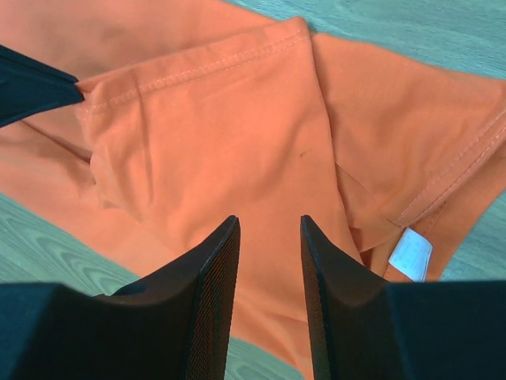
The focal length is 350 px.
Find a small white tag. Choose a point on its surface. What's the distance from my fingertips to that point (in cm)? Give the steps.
Where the fingertips would meet: pixel (269, 224), depth ≈ 14.9 cm
Small white tag: pixel (412, 252), depth ≈ 20.1 cm
Forward = object depth - fingertip depth = 20.1 - 14.9 = 5.2 cm
Right of the fingertips ≈ 8.1 cm
Down from the fingertips ≈ 2.3 cm
Total distance = √(forward² + right² + down²) = √(5.2² + 8.1² + 2.3²) = 9.9 cm
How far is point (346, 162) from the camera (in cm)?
20.6
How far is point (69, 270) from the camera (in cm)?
33.6
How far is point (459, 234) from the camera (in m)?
0.203
